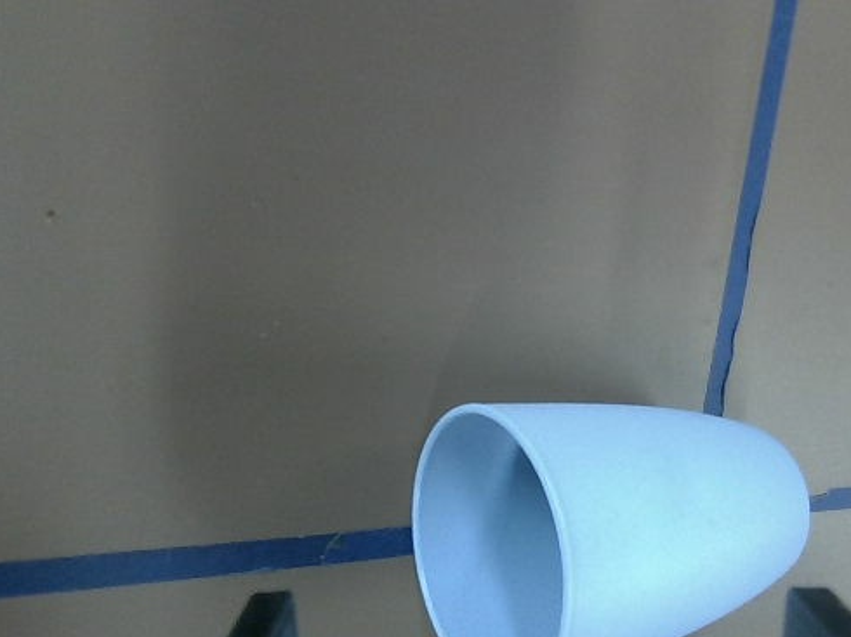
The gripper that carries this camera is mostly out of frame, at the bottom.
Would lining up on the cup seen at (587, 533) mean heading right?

Yes.

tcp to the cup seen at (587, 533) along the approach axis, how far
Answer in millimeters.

21 millimeters.

